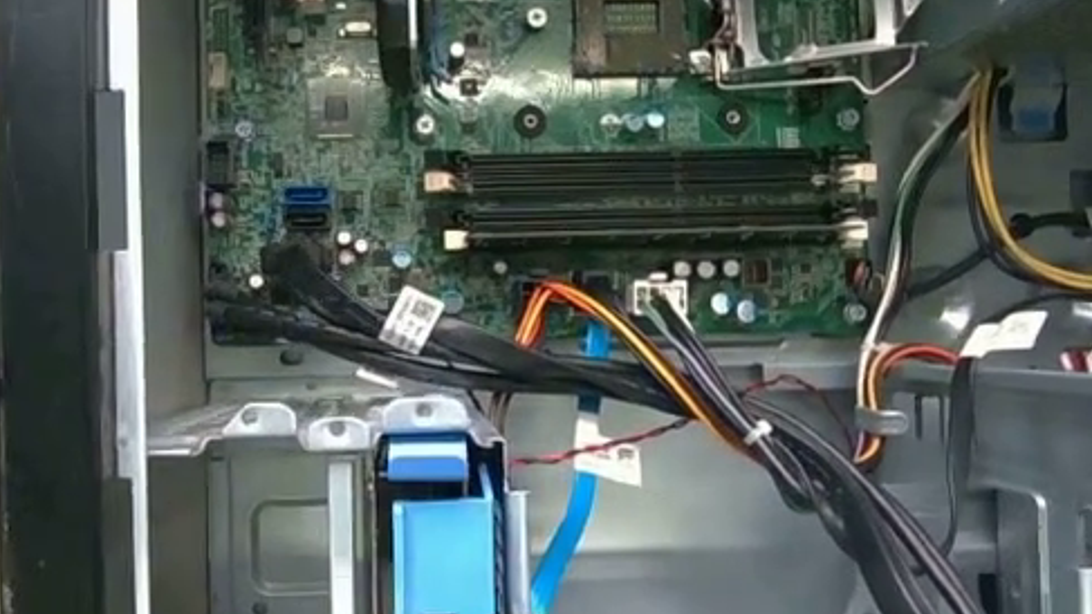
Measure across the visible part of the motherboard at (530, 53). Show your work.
Actual size: about 21.8 cm
Opposite edges: (207, 53), (815, 53)
Size in pixels = 815 - 207 = 608 px
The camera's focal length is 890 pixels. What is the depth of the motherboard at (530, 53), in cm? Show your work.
Distance from the camera = focal length * actual size / size in pixels = 890 * 21.8 / 608 = 31.9 cm
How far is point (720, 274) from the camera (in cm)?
32.4
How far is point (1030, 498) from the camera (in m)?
0.244
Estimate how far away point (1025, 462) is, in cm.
24.7
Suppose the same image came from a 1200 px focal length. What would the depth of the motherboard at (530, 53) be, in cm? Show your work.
Distance from the camera = focal length * actual size / size in pixels = 1200 * 21.8 / 608 = 43.0 cm
